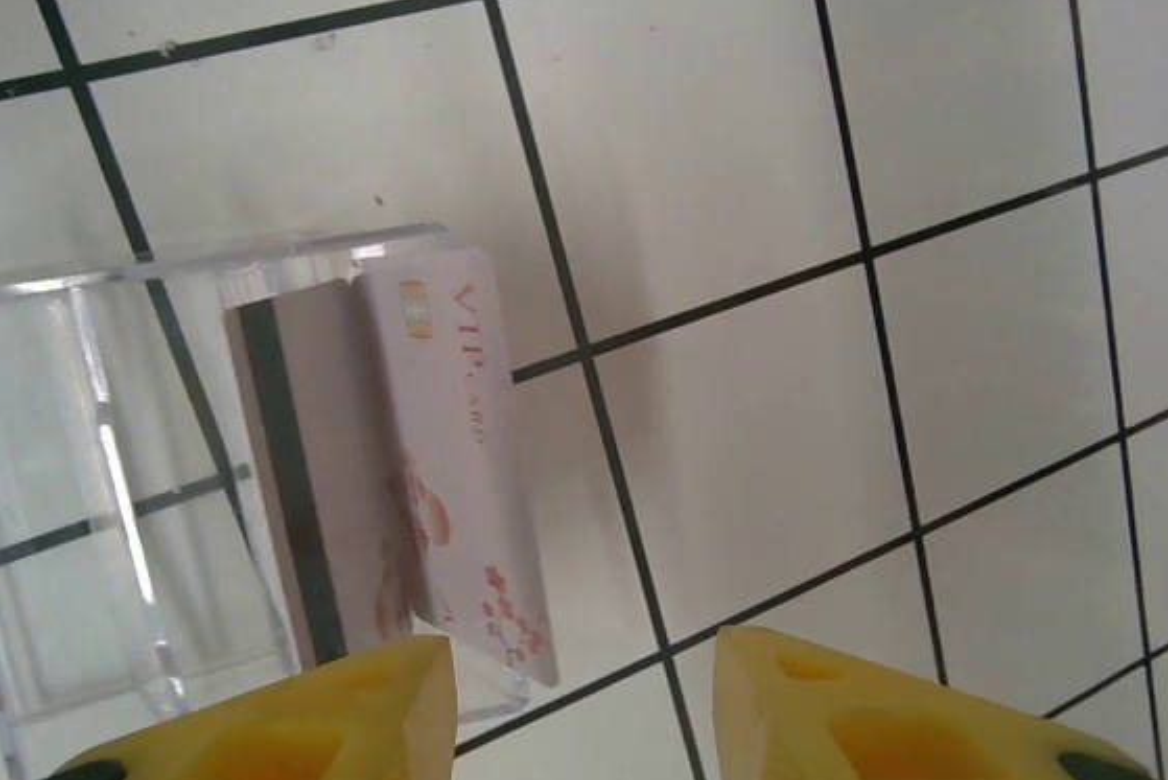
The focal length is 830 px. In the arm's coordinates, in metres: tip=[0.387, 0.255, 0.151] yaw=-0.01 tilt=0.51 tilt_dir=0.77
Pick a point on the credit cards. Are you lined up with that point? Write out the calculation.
Credit cards: at (444, 463)
Where the gripper would land: (418, 483)
Offset right in the image: about 0.004 m
Offset up in the image: about 0.005 m
Image right, in the arm's axes = (cos(yaw), sin(yaw)) = (cos(-0.01), sin(-0.01)) = (1.000, -0.010)
Image up, in the arm's axes = (-sin(yaw), cos(yaw)) = (0.010, 1.000)
Move = offset right * image right + offset up * image up = 0.004 * (1.000, -0.010) + 0.005 * (0.010, 1.000) = (0.004, 0.005) m
New position = tip + move = (0.387, 0.255) + (0.004, 0.005) = (0.391, 0.260) m
Distance to move = sqrt(0.004^2 + 0.005^2) = 0.006 m
Lined up (within 0.02 m)? 0.006 < 0.02, so yes
